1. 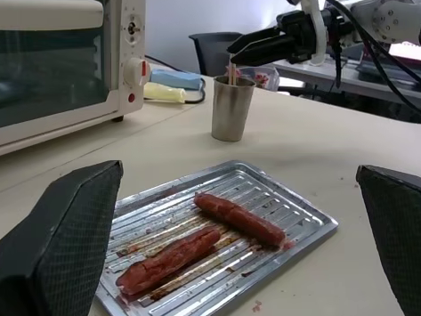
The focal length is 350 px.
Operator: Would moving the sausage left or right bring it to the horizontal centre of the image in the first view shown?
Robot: right
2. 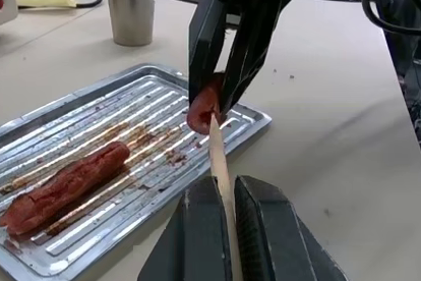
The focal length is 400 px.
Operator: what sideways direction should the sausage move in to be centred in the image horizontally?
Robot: right
